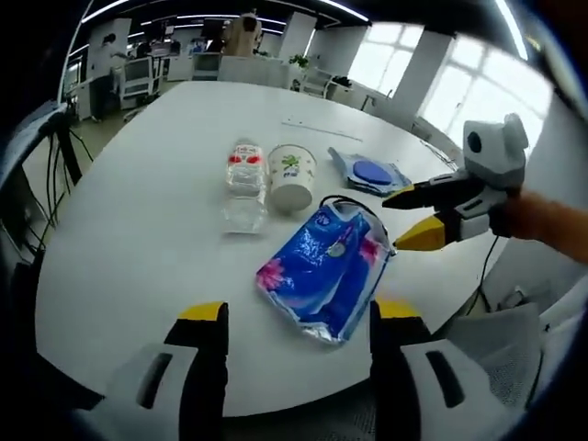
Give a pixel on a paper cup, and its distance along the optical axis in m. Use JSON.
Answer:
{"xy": [292, 176], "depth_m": 0.233}

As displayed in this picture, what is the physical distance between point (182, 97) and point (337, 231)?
0.709 m

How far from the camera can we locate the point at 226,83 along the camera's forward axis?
0.767 metres

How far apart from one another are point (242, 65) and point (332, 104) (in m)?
0.592

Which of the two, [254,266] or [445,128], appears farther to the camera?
[445,128]

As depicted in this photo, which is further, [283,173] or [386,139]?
[386,139]

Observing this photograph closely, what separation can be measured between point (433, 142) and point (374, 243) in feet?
9.146

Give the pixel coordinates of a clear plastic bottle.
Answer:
[245, 184]

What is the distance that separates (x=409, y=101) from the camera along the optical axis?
2.278 metres

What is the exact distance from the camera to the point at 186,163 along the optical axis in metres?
0.275

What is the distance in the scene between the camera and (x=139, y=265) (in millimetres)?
148

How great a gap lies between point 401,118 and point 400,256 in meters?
1.892

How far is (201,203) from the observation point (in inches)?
9.07

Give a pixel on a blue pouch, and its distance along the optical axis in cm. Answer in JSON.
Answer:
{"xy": [372, 175], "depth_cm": 40.3}

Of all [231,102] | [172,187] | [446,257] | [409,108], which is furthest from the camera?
[409,108]

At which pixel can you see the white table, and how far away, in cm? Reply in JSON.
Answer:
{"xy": [138, 230], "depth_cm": 17.2}

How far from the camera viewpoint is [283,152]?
0.854ft

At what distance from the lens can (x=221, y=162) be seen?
0.990 feet

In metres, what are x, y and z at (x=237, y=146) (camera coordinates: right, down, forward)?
(-0.086, -0.101, 0.247)

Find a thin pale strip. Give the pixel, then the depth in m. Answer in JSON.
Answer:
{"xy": [322, 129], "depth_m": 0.556}

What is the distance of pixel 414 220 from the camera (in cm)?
36.5

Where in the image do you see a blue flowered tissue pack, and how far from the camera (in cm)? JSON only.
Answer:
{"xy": [322, 271], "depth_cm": 18.5}

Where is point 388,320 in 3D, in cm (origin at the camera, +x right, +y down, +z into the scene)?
(4.5, 5.2, 8.2)
